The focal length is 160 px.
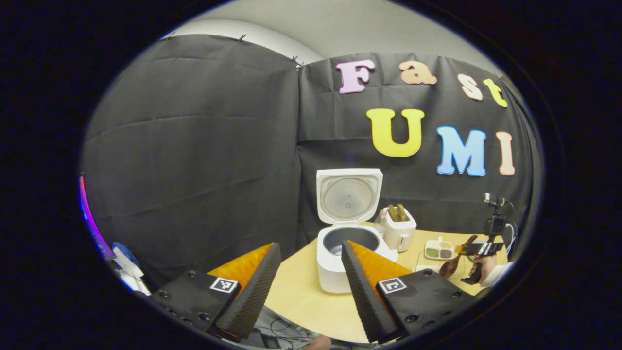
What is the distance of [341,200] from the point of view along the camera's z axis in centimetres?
61.7

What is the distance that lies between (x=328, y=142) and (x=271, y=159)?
0.421 m

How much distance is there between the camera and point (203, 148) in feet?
1.988

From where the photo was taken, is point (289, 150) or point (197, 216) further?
point (289, 150)

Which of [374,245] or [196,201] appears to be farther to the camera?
[196,201]

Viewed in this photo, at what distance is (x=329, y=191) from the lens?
59.7cm

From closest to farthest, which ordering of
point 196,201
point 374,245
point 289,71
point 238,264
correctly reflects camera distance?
point 238,264 < point 374,245 < point 196,201 < point 289,71

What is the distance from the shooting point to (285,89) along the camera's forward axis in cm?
102.5

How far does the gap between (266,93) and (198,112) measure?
51.8 centimetres

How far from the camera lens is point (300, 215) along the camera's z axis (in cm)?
128.4

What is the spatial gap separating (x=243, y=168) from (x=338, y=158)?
624 millimetres

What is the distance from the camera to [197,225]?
57.7 centimetres

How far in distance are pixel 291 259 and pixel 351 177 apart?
486 mm

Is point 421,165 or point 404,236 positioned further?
point 421,165

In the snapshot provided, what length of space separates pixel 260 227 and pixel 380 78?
1402mm

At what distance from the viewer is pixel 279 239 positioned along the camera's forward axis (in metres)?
1.046

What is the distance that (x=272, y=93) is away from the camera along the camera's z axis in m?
0.936

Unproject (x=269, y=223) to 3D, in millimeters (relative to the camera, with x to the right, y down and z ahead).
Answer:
(-281, 350, 978)

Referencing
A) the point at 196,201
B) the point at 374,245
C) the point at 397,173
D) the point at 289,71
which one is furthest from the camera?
the point at 289,71

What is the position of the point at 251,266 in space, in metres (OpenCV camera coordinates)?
(-0.043, 0.073, 0.089)

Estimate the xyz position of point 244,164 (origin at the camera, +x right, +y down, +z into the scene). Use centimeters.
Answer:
(-37.8, -8.7, 82.3)

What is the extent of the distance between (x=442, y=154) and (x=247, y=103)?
122.0cm

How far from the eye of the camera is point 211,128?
62.6cm
